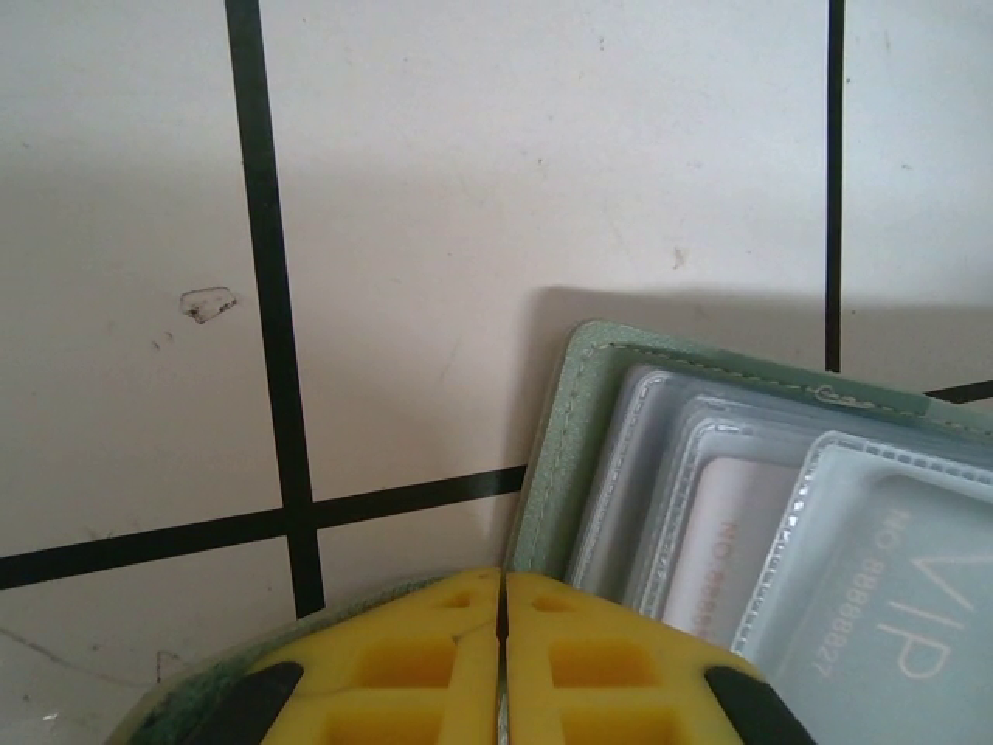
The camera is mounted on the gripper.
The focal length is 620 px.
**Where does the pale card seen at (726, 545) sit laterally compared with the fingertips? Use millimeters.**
About 33 millimeters right.

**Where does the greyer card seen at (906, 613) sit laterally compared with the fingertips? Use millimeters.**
About 64 millimeters right.

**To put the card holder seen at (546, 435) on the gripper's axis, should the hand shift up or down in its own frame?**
You'd move up.

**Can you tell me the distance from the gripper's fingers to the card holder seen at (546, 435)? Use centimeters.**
Roughly 2.6 centimeters.

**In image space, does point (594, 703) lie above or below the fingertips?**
In the camera image, point (594, 703) is below the fingertips.

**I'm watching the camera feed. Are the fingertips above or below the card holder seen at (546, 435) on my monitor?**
The fingertips appear below the card holder seen at (546, 435) in the camera image.

